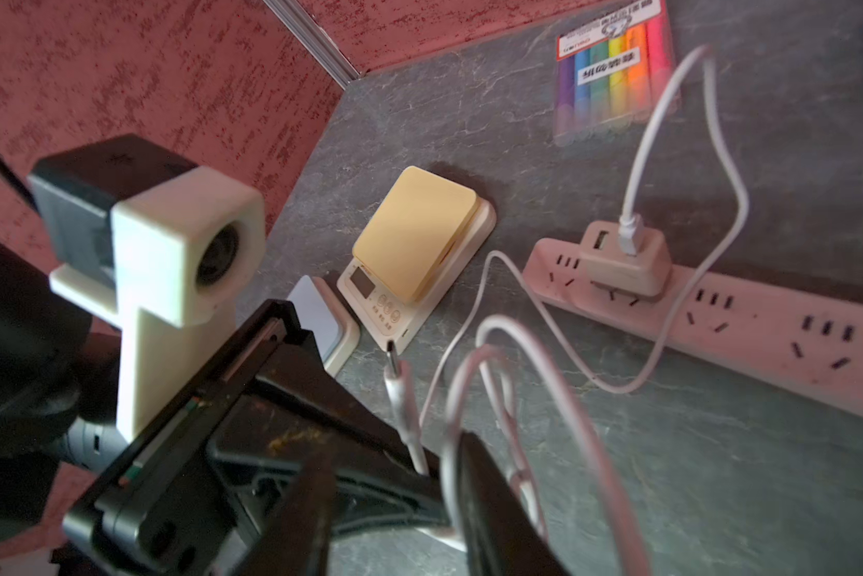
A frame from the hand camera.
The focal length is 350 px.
To centre the pink power strip seen at (741,328) in the photo, should the camera be panned left or right?
Right.

Suppose two copies of the pink power strip seen at (741,328) slid sideways at the same speed in opposite directions. Which way, right or left, is the one that exits the photo last going?
Left.

